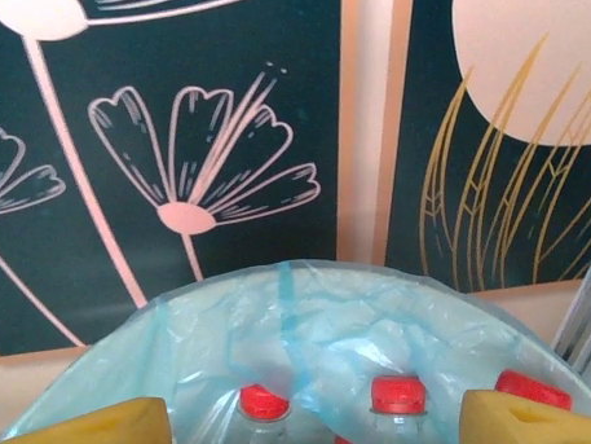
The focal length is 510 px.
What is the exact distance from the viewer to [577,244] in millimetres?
466

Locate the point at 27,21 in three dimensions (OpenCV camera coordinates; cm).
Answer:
(-14.6, -10.9, 28.0)

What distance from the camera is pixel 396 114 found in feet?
1.150

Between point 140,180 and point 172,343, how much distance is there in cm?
14.3

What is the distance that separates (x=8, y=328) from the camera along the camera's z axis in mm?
435

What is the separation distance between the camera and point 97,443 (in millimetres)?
72

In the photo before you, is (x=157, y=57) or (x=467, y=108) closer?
(x=157, y=57)

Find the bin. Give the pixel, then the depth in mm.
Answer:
(276,291), 267 mm

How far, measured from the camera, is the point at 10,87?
303 millimetres

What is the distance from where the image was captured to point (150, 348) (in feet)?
0.819

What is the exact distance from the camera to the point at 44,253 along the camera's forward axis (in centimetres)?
38.8

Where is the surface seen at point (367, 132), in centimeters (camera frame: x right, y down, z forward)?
(5.1, -6.2, 35.7)

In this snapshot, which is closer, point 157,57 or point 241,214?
point 157,57

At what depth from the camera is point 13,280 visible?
1.315ft

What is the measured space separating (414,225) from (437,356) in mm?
179

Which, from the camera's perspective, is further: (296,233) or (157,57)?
(296,233)

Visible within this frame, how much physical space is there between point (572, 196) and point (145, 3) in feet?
1.177

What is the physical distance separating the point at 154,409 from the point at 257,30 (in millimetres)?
259
